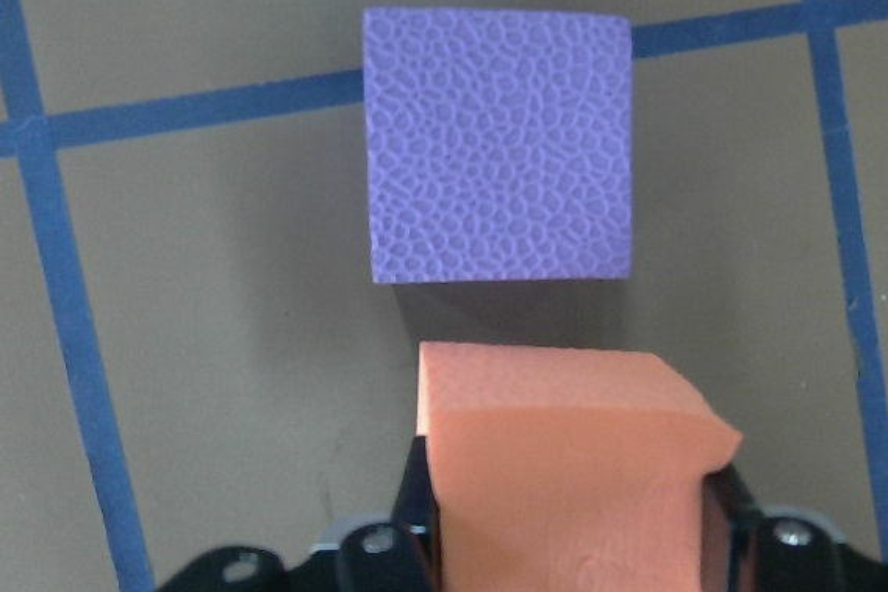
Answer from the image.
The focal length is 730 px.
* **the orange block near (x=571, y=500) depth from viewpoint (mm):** 126
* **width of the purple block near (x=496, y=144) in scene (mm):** 58
